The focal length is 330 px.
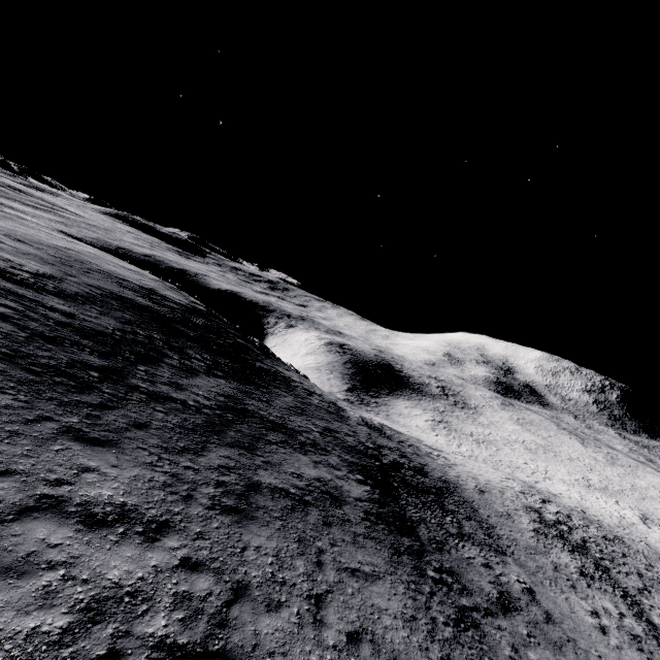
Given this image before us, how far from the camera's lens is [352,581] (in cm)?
954

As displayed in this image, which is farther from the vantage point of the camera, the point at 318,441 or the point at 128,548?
the point at 318,441

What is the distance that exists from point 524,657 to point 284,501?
31.1ft

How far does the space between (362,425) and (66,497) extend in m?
24.2

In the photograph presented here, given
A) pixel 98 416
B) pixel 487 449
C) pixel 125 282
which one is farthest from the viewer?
pixel 487 449

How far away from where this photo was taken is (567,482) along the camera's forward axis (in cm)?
5388

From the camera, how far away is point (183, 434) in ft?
37.3

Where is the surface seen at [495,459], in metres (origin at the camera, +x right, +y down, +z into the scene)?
(28.78, 22.50, 57.38)

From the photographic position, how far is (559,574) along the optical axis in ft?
66.5

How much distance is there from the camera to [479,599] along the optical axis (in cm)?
1298

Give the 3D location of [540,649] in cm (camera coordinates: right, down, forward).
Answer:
(771, 1167, 1207)

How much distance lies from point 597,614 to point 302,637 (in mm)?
20431

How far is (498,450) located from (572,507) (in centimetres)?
2681

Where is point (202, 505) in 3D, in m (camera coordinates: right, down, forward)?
(-3.38, 4.67, 8.77)

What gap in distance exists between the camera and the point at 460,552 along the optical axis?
16359 millimetres

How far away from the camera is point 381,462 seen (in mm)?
22266

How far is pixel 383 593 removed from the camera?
9.86 metres

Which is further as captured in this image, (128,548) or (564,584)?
(564,584)

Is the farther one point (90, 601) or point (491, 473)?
point (491, 473)

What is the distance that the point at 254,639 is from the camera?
618 cm

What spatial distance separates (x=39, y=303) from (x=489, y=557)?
2504cm

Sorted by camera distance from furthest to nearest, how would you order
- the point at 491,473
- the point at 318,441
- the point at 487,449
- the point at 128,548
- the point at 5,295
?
the point at 487,449 → the point at 491,473 → the point at 318,441 → the point at 5,295 → the point at 128,548

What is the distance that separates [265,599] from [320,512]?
16.9 ft
